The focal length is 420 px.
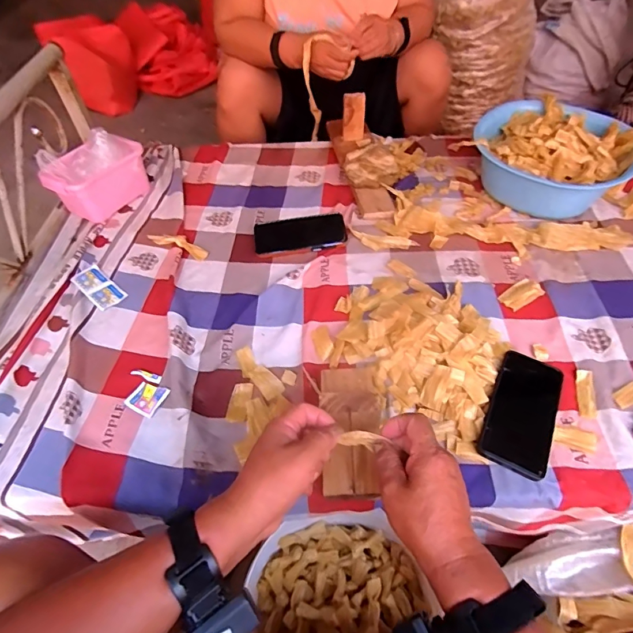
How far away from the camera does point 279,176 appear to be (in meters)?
0.889

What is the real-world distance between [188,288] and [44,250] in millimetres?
300

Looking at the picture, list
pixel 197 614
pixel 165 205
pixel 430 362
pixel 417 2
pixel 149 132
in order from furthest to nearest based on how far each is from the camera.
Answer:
pixel 149 132 > pixel 417 2 > pixel 165 205 > pixel 430 362 > pixel 197 614

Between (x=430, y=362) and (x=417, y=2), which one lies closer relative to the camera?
(x=430, y=362)

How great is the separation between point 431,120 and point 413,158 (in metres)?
0.309

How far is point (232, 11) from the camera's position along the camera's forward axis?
929mm

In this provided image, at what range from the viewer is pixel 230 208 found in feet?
2.685

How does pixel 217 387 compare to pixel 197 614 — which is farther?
pixel 217 387

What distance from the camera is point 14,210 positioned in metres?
0.732

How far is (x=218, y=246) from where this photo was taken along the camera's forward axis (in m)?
0.765

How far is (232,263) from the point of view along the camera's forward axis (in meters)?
0.735

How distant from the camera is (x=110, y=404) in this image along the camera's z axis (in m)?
0.573

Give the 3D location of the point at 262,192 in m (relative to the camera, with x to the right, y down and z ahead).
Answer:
(-0.110, -0.252, 0.859)

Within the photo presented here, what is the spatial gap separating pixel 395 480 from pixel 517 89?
1334 mm

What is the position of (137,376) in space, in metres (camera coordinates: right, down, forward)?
(-0.253, 0.084, 0.600)

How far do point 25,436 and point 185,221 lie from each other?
0.443 metres

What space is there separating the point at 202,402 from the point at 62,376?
208 millimetres

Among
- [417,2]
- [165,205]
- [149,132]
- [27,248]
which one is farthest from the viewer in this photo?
[149,132]

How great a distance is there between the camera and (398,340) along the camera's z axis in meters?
0.583

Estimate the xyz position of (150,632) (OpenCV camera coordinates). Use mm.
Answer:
(-120, 228, 307)

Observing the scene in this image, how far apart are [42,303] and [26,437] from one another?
22.4 centimetres

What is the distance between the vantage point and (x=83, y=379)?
1.943ft

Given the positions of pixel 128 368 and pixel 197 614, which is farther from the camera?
pixel 128 368
